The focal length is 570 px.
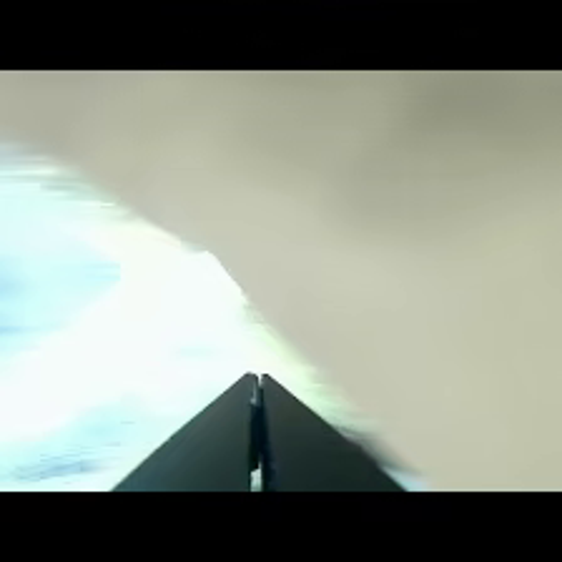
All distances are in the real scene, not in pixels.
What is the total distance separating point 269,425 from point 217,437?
0.055 ft

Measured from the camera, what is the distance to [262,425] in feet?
0.48

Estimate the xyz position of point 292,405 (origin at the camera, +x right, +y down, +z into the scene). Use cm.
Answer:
(1.2, 2.2, 13.8)

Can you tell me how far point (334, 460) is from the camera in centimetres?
11.0

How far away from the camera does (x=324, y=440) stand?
11.9 cm

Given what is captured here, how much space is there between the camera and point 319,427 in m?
0.12

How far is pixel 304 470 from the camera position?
0.11 meters

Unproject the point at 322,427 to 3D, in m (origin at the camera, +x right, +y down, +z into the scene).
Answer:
(0.017, 0.025, 0.125)

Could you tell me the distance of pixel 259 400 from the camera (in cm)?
14.4

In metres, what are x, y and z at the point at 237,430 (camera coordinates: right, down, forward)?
(-0.002, 0.026, 0.124)

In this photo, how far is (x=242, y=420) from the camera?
13.0 cm

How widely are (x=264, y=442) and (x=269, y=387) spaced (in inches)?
0.59

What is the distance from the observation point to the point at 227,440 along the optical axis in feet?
0.39

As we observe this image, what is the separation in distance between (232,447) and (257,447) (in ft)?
0.13

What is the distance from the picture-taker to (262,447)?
0.501ft
